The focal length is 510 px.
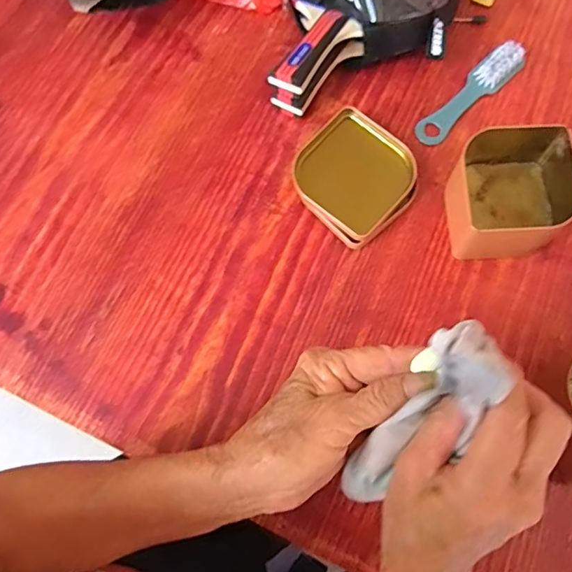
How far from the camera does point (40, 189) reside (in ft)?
1.61

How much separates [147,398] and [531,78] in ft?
1.57

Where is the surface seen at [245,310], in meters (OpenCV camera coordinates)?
(-0.033, 0.020, 0.444)

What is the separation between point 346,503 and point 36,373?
0.27 meters

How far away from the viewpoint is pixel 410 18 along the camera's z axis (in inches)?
18.44

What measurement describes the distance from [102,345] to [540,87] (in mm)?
484

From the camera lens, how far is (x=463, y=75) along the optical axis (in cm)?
50.4

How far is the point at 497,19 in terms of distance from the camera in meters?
0.52

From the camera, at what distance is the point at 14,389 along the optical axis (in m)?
0.44

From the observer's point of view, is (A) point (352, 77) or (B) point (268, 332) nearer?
(B) point (268, 332)

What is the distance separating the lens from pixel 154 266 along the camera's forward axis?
46.1 cm

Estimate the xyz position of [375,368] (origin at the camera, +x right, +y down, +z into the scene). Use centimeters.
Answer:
(4.9, 4.4, 27.5)

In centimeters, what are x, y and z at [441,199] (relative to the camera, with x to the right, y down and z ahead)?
(14.6, -8.1, 46.3)

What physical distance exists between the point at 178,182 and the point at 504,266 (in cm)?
30.6

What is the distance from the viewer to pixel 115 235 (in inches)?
18.62

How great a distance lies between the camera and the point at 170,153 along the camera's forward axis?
495mm

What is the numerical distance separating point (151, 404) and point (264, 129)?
0.27 meters

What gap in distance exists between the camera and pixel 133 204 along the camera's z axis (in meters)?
0.48

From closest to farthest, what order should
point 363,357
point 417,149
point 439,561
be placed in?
point 439,561
point 363,357
point 417,149

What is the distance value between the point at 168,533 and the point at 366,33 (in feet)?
1.44

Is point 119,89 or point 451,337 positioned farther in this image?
point 119,89

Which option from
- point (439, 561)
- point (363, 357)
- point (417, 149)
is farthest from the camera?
point (417, 149)
